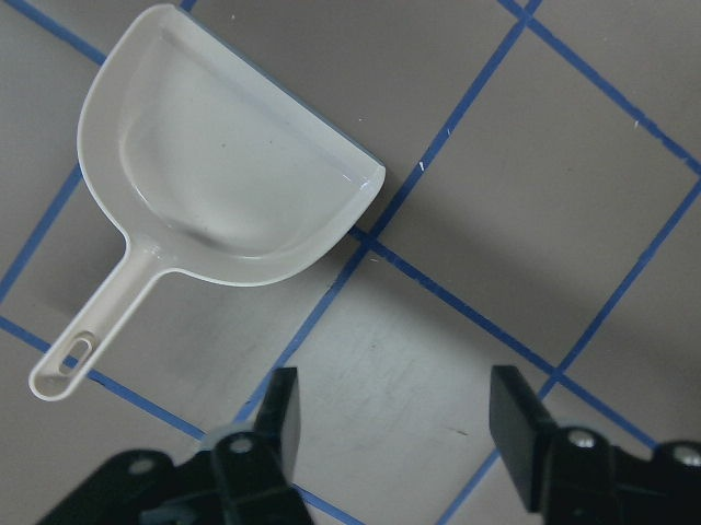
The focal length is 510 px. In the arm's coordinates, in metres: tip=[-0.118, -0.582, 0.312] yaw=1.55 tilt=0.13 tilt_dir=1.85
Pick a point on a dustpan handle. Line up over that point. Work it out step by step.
Dustpan handle: pixel (64, 365)
Going straight down, the gripper lands at: (338, 248)
Error right in the picture ≈ -0.223 m
Error up in the picture ≈ -0.080 m
Picture right, in the arm's axes = (cos(yaw), sin(yaw)) = (cos(1.55), sin(1.55)) = (0.021, 1.000)
Picture up, in the arm's axes = (-sin(yaw), cos(yaw)) = (-1.000, 0.021)
Move = error right × picture right + error up × picture up = -0.223 × (0.021, 1.000) + (-0.080) × (-1.000, 0.021) = (0.075, -0.225) m
Goal = tip + move = (-0.118, -0.582) + (0.075, -0.225) = (-0.043, -0.807) m
Distance to move = √(0.075² + (-0.225)²) = 0.237 m
Lined up already (within 0.02 m)? 0.237 ≥ 0.02, so no
